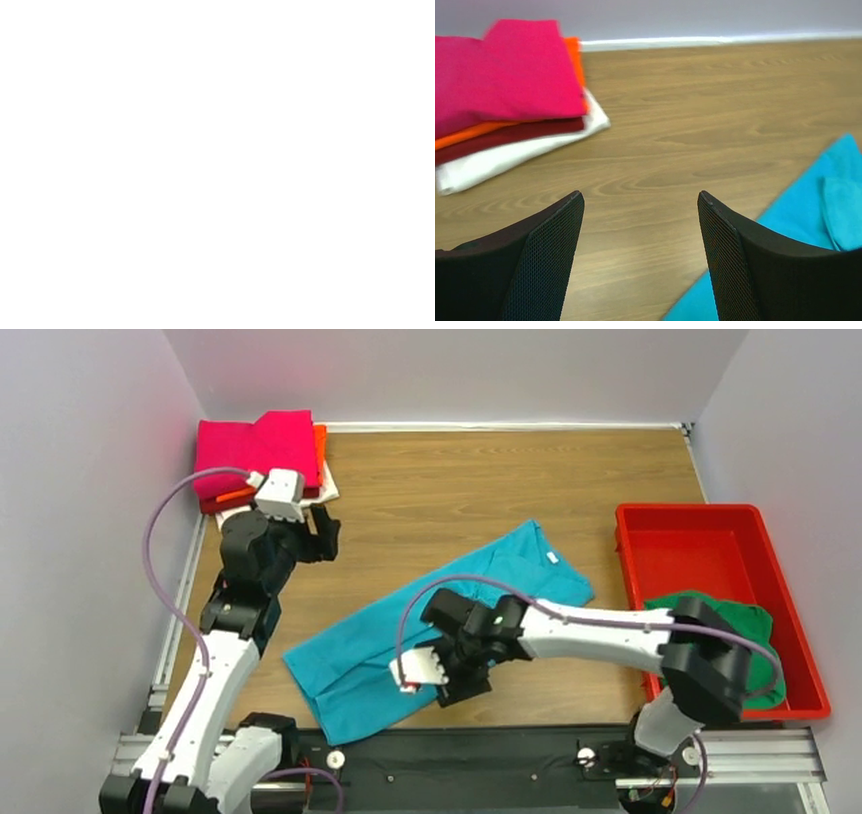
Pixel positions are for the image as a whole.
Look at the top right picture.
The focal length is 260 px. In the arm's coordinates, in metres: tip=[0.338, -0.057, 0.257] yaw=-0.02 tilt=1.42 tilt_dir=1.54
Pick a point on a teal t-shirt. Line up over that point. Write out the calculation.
Teal t-shirt: pixel (809, 222)
Going straight down, the gripper lands at: (632, 267)
Error right in the picture ≈ 0.269 m
Error up in the picture ≈ 0.067 m
Picture right, in the arm's axes = (cos(yaw), sin(yaw)) = (cos(-0.02), sin(-0.02)) = (1.000, -0.020)
Picture up, in the arm's axes = (-sin(yaw), cos(yaw)) = (0.020, 1.000)
Move = error right × picture right + error up × picture up = 0.269 × (1.000, -0.020) + 0.067 × (0.020, 1.000) = (0.270, 0.062) m
Goal = tip + move = (0.338, -0.057) + (0.270, 0.062) = (0.608, 0.005) m
Length of the move = √(0.270² + 0.062²) = 0.277 m
Lined up to begin with (within 0.02 m)? 0.277 ≥ 0.02, so no
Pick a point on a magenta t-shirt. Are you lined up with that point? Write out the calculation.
Magenta t-shirt: pixel (502, 67)
Going straight down, the gripper lands at: (632, 267)
Error right in the picture ≈ -0.197 m
Error up in the picture ≈ 0.251 m
Picture right, in the arm's axes = (cos(yaw), sin(yaw)) = (cos(-0.02), sin(-0.02)) = (1.000, -0.020)
Picture up, in the arm's axes = (-sin(yaw), cos(yaw)) = (0.020, 1.000)
Move = error right × picture right + error up × picture up = -0.197 × (1.000, -0.020) + 0.251 × (0.020, 1.000) = (-0.192, 0.255) m
Goal = tip + move = (0.338, -0.057) + (-0.192, 0.255) = (0.146, 0.198) m
Length of the move = √((-0.192)² + 0.255²) = 0.319 m
Lined up (within 0.02 m)? 0.319 ≥ 0.02, so no
